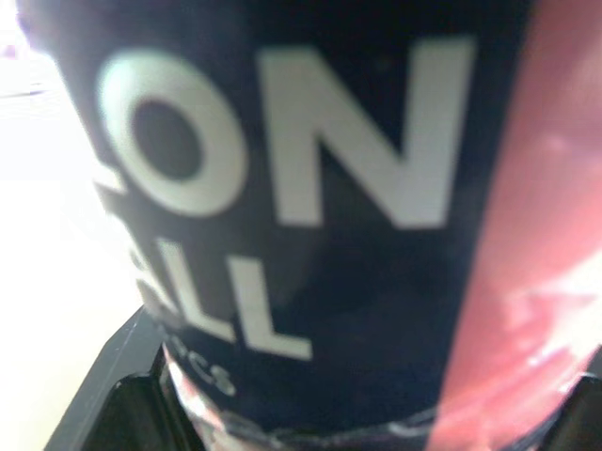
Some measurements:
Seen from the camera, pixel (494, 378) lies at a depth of 0.06 meters.
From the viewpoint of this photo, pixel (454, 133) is 0.04 meters away.
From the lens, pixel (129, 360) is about 0.06 meters away.
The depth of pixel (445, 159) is 0.04 meters.
